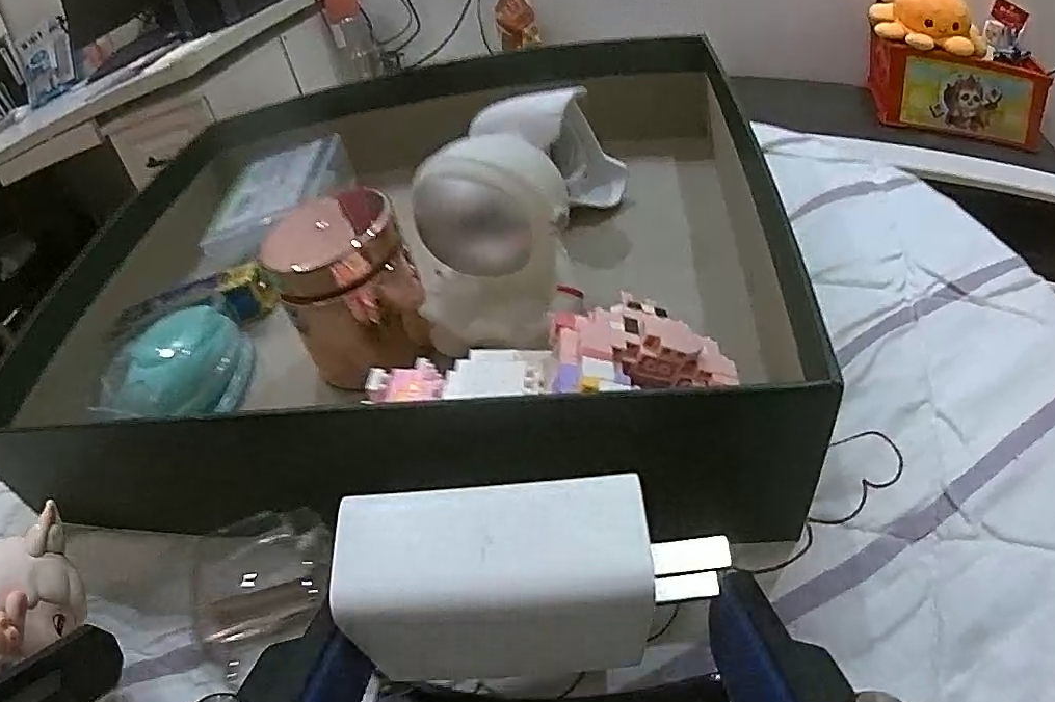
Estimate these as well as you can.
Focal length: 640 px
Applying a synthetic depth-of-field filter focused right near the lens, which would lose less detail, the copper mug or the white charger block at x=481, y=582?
the white charger block

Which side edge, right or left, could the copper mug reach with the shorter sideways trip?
left

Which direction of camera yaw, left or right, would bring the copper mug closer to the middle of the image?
left

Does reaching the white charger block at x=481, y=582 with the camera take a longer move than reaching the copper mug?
no

